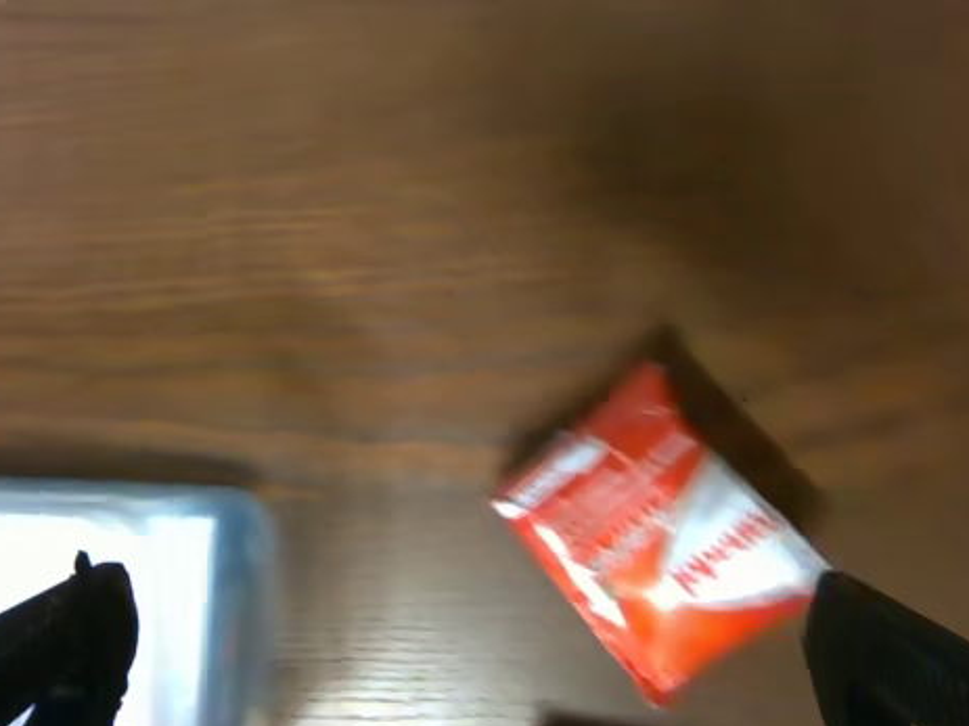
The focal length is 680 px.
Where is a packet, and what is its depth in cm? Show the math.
Location: (681, 565)
Endpoints: (570, 433), (745, 641)
Size in the image = √((745 - 570)² + (641 - 433)²) = 272 px
Physical size ≈ 8.1 cm
Depth = focal length × physical size / size in the image = 680 × 8.1 / 272 = 20.2 cm
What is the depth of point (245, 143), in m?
0.268
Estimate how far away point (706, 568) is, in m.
0.203
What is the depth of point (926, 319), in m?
0.230
